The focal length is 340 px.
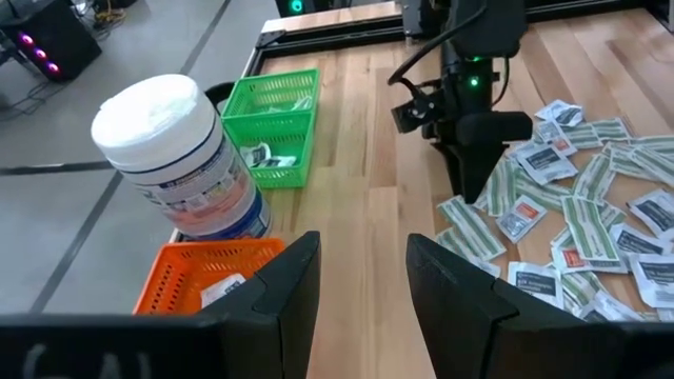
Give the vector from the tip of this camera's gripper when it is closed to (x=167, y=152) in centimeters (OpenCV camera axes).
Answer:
(-16.2, -5.5, 19.2)

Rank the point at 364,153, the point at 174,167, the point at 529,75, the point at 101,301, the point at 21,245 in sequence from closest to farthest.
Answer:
the point at 174,167, the point at 364,153, the point at 529,75, the point at 101,301, the point at 21,245

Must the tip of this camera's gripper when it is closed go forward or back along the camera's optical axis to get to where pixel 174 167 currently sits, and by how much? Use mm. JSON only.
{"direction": "forward", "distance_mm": 204}

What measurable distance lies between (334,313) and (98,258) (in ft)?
6.200

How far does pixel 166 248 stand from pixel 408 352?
30.0 centimetres

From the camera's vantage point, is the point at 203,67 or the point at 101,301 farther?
the point at 203,67

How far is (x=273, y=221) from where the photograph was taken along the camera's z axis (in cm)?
48.0

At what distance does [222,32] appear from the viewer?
3160 millimetres

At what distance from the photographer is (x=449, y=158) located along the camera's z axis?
439 mm

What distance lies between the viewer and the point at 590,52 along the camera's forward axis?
0.583 meters

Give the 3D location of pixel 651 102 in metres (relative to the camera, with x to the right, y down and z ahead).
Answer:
(0.449, -0.130, 0.486)

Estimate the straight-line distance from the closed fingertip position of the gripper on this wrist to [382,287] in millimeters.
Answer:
296

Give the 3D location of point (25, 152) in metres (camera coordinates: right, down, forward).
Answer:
(-2.359, -0.308, 2.542)

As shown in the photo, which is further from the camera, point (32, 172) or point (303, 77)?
point (32, 172)

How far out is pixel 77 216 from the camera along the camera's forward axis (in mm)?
2006

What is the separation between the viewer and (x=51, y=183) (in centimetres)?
225.2

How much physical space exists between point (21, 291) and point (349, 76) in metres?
2.075

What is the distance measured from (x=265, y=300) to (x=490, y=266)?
371 mm

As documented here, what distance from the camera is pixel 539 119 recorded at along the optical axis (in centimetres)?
50.5

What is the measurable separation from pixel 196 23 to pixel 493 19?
382.2 cm

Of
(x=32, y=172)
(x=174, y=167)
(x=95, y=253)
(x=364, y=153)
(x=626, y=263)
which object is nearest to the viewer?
(x=174, y=167)

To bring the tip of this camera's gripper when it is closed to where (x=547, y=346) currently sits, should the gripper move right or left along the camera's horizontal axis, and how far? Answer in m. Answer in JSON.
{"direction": "right", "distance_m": 0.019}

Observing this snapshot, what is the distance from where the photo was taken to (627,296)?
0.335m

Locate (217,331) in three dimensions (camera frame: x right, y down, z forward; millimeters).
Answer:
(-12, 14, 34)

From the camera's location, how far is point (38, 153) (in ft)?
8.217

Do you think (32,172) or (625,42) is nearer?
(625,42)

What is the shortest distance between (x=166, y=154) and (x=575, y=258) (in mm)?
428
